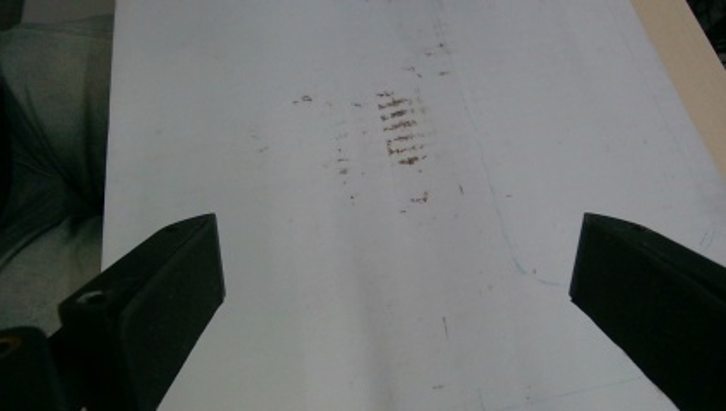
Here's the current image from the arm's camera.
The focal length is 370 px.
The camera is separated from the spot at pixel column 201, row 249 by 8.3 centimeters.
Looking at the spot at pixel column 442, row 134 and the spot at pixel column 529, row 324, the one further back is the spot at pixel column 442, row 134.
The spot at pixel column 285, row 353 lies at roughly 25.4 centimeters from the camera.
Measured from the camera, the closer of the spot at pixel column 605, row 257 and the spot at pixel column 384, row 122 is the spot at pixel column 605, row 257.
